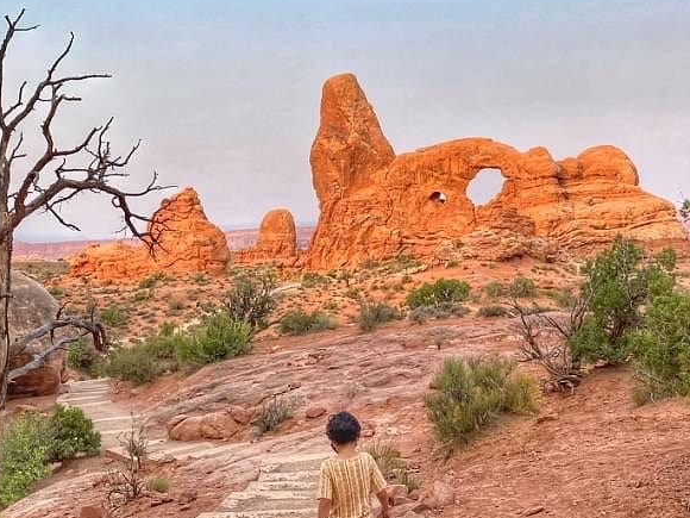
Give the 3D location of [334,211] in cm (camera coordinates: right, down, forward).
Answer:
(-66, -324, 4845)

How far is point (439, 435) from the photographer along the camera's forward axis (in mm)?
8682

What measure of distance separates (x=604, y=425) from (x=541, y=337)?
5952 millimetres

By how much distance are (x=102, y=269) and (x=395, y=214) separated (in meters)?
25.0

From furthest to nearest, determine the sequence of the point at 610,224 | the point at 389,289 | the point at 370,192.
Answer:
1. the point at 370,192
2. the point at 610,224
3. the point at 389,289

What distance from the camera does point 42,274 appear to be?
59.1 meters

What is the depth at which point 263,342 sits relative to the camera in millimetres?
20277

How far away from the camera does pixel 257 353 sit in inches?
726

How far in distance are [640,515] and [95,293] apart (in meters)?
45.3

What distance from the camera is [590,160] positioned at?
44406mm

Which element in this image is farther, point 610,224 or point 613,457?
point 610,224

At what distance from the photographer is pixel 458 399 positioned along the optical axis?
8.92 m

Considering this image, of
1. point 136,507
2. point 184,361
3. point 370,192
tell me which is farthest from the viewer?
point 370,192

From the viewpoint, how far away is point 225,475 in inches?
350

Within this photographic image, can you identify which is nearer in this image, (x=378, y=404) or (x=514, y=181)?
(x=378, y=404)

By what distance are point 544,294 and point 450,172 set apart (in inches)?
859

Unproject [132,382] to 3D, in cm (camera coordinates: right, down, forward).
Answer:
(-554, 323, 1894)

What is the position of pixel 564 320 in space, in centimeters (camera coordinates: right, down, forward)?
(464, 130, 1493)

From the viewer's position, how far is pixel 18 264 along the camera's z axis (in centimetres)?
6863

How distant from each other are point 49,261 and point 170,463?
7340 cm

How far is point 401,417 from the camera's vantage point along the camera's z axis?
10707 mm

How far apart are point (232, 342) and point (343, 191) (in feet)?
100

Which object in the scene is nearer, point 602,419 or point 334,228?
point 602,419
